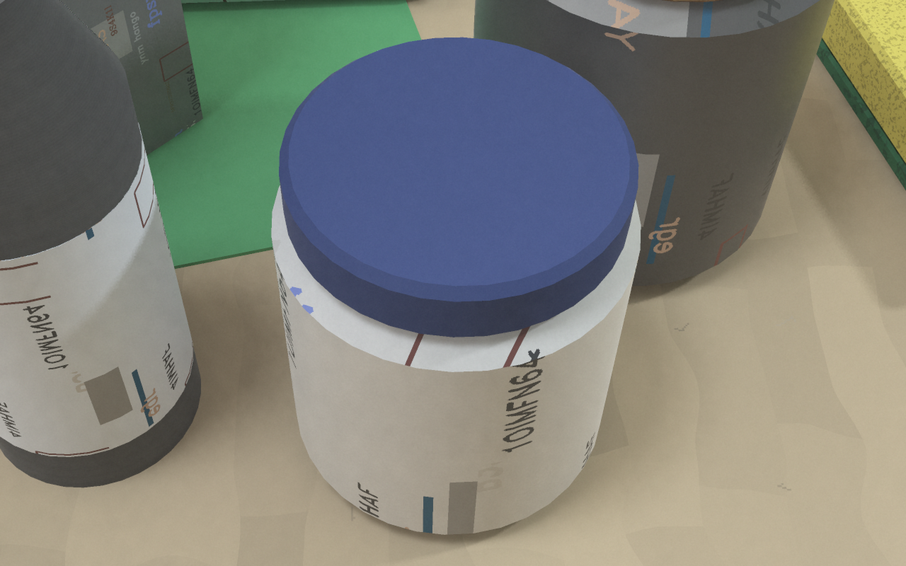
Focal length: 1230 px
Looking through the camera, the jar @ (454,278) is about 0.221 m away.
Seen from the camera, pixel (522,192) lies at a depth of 0.234 m.
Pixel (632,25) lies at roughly 0.263 m from the camera.
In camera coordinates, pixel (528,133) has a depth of 0.243 m.
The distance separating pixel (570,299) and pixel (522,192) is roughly 0.022 m.
